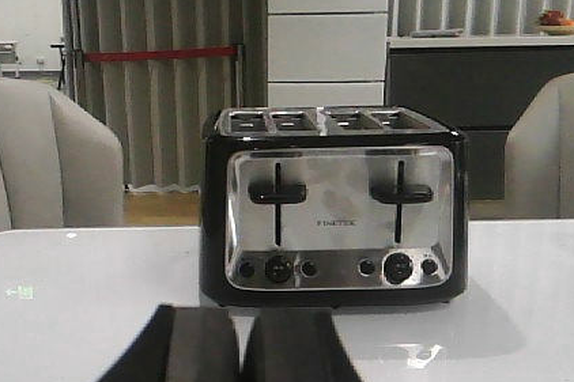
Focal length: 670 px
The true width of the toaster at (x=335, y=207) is 25cm.
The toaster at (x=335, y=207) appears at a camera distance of 63cm.
